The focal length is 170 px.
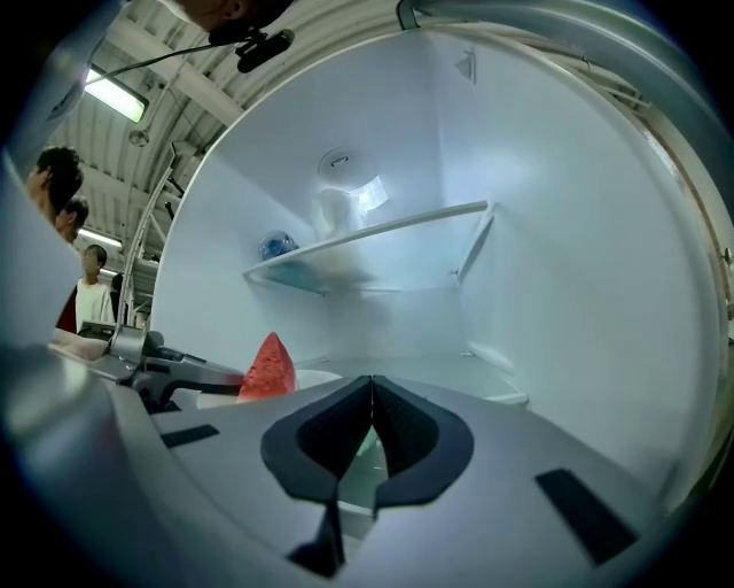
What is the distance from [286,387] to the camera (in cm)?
12.7

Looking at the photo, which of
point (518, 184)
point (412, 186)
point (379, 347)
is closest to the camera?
point (518, 184)

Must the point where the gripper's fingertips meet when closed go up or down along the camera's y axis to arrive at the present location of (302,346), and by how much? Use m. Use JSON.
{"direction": "down", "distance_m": 0.083}

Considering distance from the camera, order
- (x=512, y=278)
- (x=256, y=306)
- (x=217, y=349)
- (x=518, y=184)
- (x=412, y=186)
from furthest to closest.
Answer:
(x=412, y=186)
(x=256, y=306)
(x=217, y=349)
(x=512, y=278)
(x=518, y=184)

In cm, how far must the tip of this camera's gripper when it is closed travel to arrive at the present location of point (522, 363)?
16.6

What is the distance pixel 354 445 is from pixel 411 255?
277 mm

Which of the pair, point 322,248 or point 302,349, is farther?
point 302,349

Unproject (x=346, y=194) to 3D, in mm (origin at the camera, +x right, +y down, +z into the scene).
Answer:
(-50, -209, 343)

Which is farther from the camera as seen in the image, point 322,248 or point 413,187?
point 413,187

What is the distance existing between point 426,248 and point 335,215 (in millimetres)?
201

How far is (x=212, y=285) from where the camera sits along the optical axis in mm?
232

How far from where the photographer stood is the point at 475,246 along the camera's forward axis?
9.26 inches

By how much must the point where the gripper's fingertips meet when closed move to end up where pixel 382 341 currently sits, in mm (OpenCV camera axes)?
(41, 82, 353)

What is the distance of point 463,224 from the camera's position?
193mm

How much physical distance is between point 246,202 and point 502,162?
435 millimetres

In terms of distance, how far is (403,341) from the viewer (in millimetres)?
442

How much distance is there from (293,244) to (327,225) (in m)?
0.088

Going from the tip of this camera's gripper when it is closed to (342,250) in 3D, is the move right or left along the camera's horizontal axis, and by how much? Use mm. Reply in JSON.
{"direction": "left", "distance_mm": 34}

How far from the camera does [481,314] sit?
0.893 feet

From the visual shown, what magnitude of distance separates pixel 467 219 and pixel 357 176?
0.866 ft

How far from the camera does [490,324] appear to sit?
231 millimetres

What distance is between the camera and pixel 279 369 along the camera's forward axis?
134 millimetres

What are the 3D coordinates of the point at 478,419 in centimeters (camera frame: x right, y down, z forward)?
(4.3, 5.0, 5.2)

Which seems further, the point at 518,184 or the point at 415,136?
the point at 415,136

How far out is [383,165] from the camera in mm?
317

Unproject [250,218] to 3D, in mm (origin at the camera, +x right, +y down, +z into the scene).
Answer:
(-255, -156, 313)

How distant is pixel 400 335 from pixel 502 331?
28.3 cm
